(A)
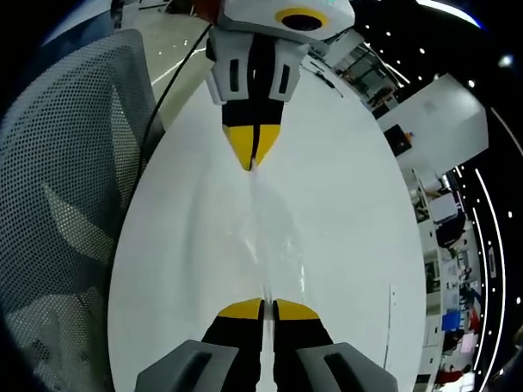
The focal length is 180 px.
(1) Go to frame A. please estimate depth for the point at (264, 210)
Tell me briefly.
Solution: Close to 257 mm.
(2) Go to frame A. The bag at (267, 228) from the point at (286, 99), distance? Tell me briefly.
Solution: I get 166 mm.
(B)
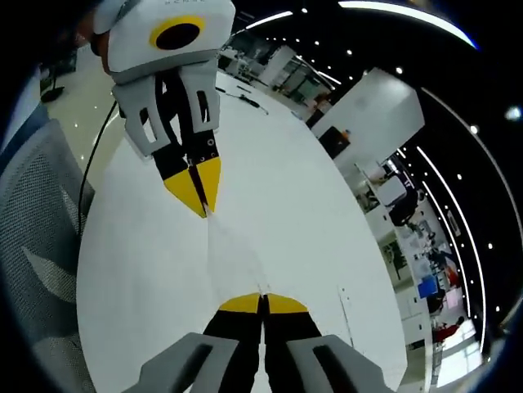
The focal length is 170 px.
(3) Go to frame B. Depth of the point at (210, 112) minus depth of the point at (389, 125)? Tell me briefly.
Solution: Looks like -1673 mm.
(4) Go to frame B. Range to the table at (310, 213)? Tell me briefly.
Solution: Approximately 558 mm.
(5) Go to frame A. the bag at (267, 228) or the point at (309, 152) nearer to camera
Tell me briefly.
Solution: The bag at (267, 228) is closer.
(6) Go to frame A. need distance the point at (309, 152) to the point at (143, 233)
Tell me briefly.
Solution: Around 348 mm.
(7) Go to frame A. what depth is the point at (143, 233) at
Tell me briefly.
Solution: Close to 162 mm.
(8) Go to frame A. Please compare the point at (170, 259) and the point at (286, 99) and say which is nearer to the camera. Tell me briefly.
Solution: It looks like the point at (286, 99) is nearer.
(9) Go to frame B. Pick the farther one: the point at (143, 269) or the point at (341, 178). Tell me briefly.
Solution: That's the point at (341, 178).
